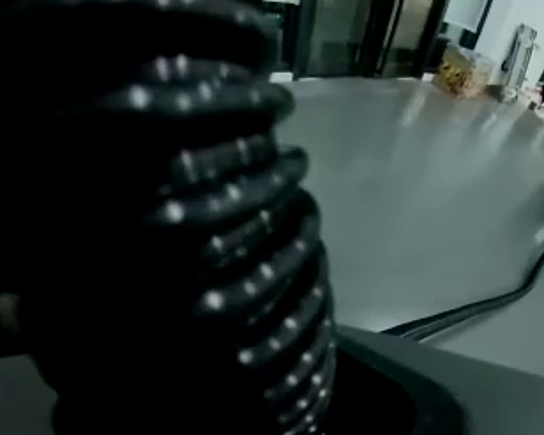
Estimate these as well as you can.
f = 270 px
The surface at [433, 322] vs the surface at [423, 94], which is nearer the lens?
=> surface at [433, 322]
The surface at [354, 105] vs the surface at [428, 41], which is nearer the lens?
=> surface at [354, 105]
The surface at [384, 128] vs the surface at [359, 232], which is nearer the lens?
=> surface at [359, 232]
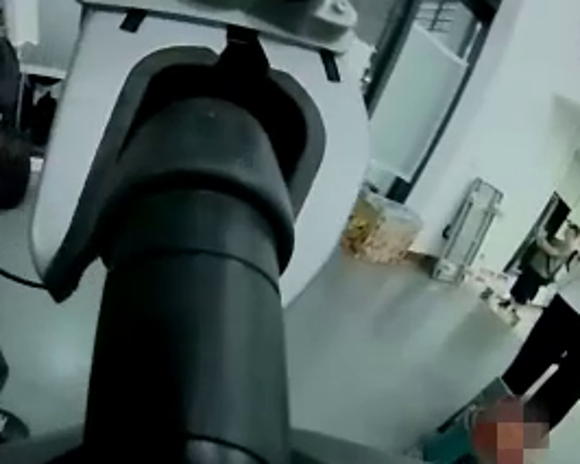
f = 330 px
The surface at [467, 417] vs the surface at [367, 279], which is nearer the lens?
=> surface at [467, 417]
The surface at [493, 297] vs the surface at [441, 218], which is nearer the lens?
=> surface at [441, 218]
The surface at [430, 197] vs the surface at [33, 401], which is nearer the lens?
=> surface at [33, 401]
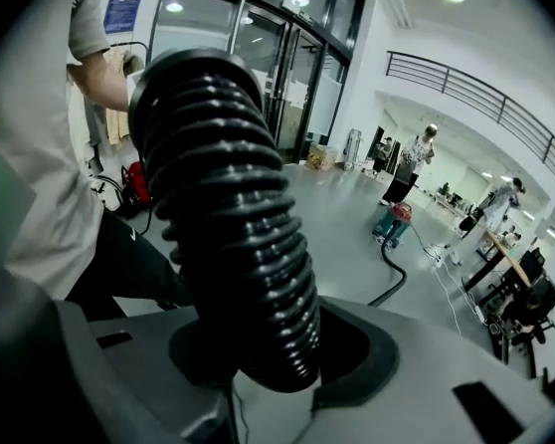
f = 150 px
The surface at [295, 115] vs the surface at [293, 145], which is nearer the lens?
=> surface at [295, 115]
The surface at [291, 173] vs the surface at [307, 201], which is nearer the lens?
=> surface at [307, 201]
The surface at [352, 297] vs the surface at [354, 140], which is nearer the lens?
=> surface at [352, 297]
